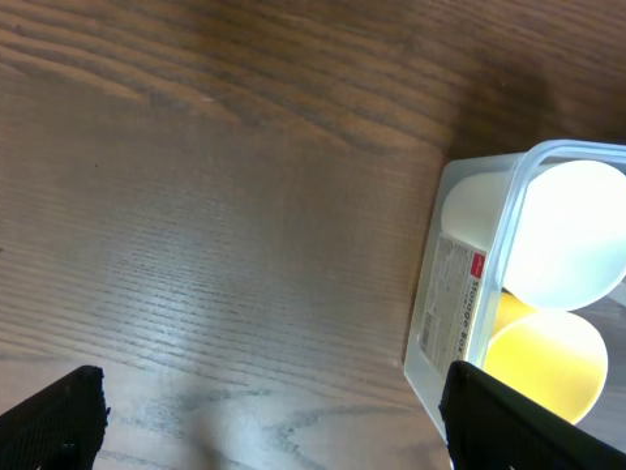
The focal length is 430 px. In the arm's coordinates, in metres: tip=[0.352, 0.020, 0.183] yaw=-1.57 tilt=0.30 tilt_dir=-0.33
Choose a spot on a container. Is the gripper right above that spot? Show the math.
Container: at (463, 269)
Where the gripper would land: (234, 237)
Offset right in the image ≈ 0.126 m
Offset up in the image ≈ -0.008 m
Image right, in the arm's axes = (cos(yaw), sin(yaw)) = (cos(-1.57), sin(-1.57)) = (0.001, -1.000)
Image up, in the arm's axes = (-sin(yaw), cos(yaw)) = (1.000, 0.001)
Move = offset right * image right + offset up * image up = 0.126 * (0.001, -1.000) + (-0.008) * (1.000, 0.001) = (-0.008, -0.126) m
Target = tip + move = (0.352, 0.020) + (-0.008, -0.126) = (0.344, -0.106) m
Distance to move = sqrt((-0.008)^2 + (-0.126)^2) = 0.126 m
Lined up (within 0.02 m)? 0.126 >= 0.02, so no
